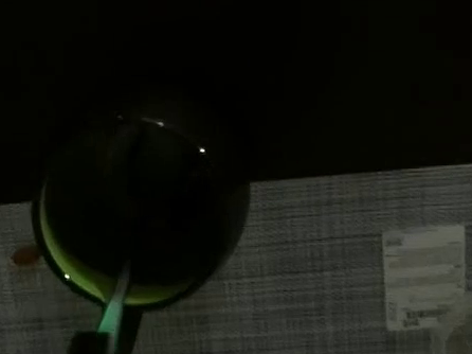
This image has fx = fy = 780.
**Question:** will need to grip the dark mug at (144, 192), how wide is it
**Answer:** Roughly 9.9 cm.

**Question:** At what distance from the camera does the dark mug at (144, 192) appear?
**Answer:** Roughly 35.1 cm.

